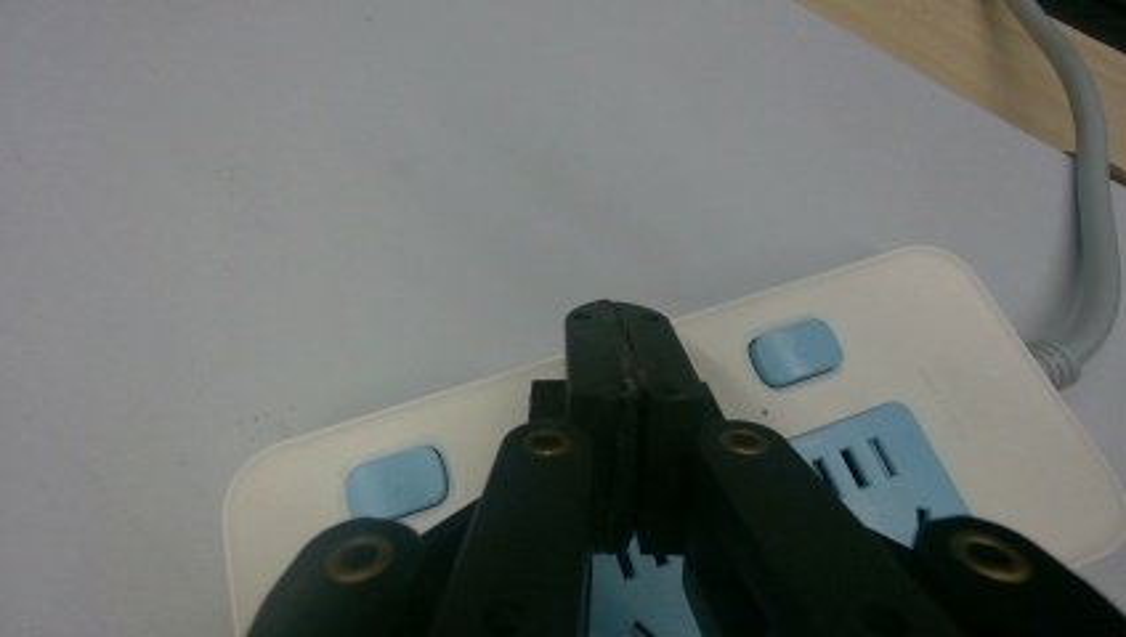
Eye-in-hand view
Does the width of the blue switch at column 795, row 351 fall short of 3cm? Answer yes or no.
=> Yes
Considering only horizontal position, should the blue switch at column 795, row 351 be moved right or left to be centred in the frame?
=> left
